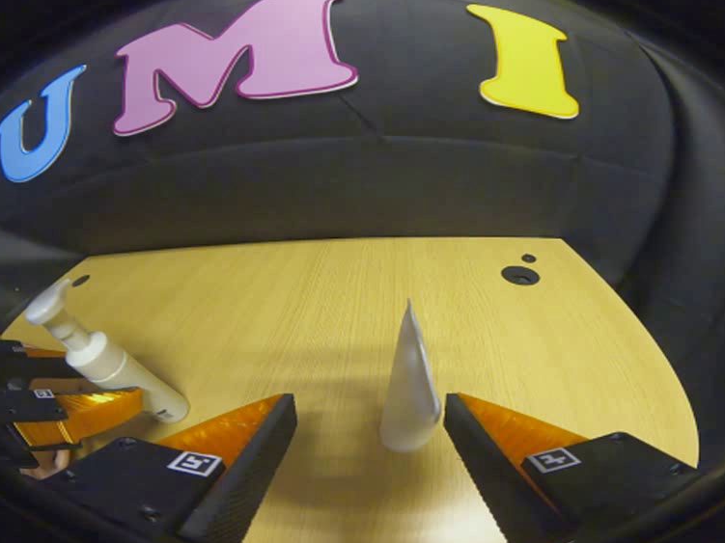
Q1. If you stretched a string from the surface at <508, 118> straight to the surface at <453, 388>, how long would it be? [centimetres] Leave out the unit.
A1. 43.4

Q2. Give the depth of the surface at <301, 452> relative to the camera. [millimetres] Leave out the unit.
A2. 173

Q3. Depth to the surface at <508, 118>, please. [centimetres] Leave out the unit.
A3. 33.9

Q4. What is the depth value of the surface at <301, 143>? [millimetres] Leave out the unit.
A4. 393

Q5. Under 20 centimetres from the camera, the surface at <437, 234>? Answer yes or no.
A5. No.

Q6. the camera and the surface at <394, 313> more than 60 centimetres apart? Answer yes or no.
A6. No.

